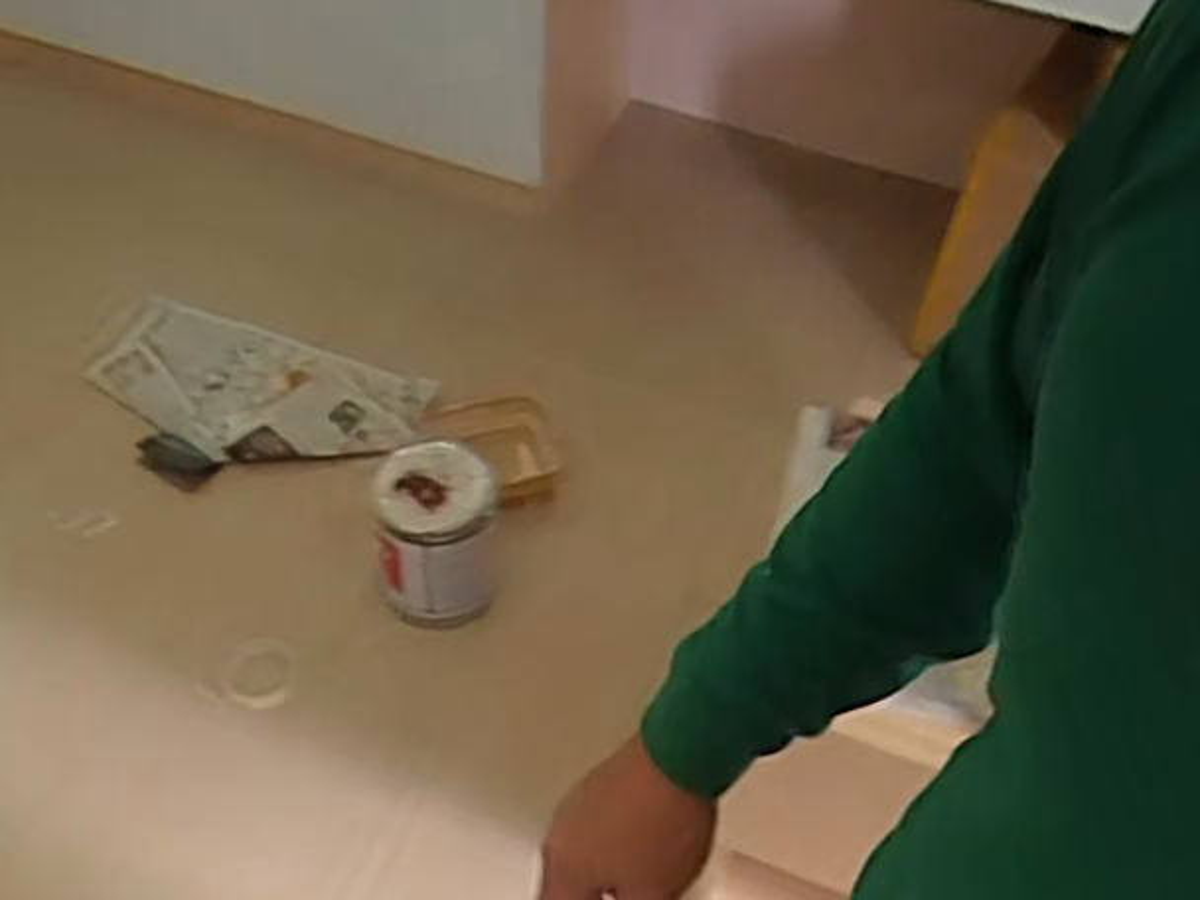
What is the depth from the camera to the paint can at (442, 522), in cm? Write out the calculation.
Edge pixels: (434, 440), (434, 626)
True span parallel to the image plane ≈ 23.6 cm
Span in pixels = 626 - 440 = 186 px
Focal length ≈ 1260 px
Distance = focal length * true span / span in pixels = 1260 * 23.6 / 186 = 159.9 cm
